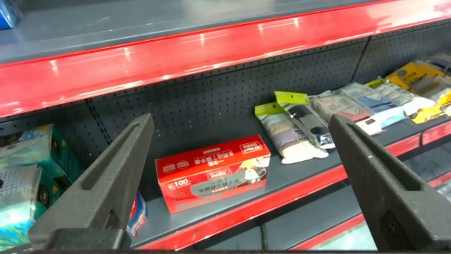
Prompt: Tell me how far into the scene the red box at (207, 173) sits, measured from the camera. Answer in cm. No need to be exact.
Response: 47 cm

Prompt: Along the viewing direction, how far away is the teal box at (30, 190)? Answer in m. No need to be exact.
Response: 0.37 m

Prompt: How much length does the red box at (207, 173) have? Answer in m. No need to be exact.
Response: 0.23 m

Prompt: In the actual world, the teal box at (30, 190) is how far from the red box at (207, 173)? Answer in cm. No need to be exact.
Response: 30 cm

